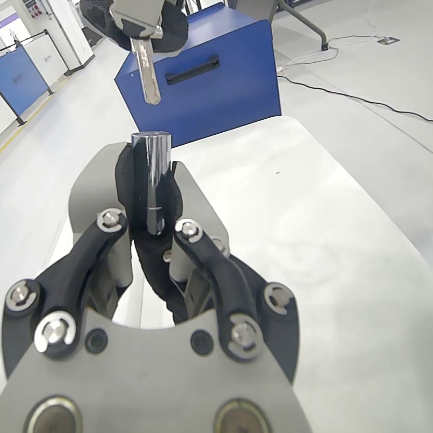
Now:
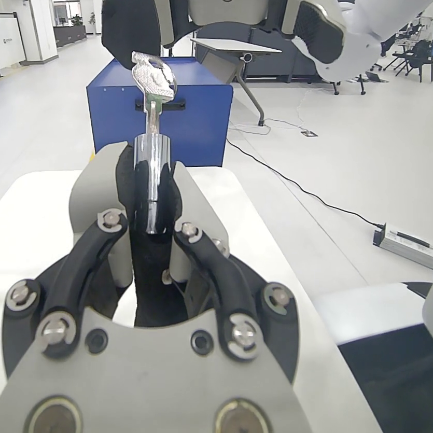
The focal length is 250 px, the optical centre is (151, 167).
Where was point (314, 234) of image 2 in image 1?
[420, 159]
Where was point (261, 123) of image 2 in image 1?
[324, 47]
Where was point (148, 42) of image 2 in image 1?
moved
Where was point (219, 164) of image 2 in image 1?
[277, 112]
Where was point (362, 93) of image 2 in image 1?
out of view
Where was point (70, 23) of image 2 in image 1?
hidden
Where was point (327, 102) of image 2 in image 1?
out of view
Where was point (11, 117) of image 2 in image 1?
[71, 126]
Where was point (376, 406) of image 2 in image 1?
out of view
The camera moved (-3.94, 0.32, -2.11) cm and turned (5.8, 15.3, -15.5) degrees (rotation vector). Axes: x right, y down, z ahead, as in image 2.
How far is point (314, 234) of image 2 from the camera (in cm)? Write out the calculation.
Same point in image 1: (420, 159)
Lens distortion: too large to triangulate
Depth ≈ 131.2 cm
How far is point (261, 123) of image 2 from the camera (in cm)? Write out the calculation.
Same point in image 1: (324, 47)
Lens distortion: too large to triangulate
Depth ≈ 258.6 cm
